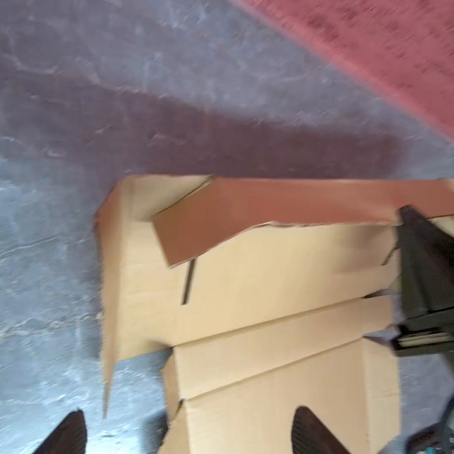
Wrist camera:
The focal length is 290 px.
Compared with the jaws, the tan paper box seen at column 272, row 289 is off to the right.
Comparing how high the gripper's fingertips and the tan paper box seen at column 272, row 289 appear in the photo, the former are lower.
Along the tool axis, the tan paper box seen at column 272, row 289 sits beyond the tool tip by 18 cm.
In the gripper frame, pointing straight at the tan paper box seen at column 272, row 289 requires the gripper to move down.
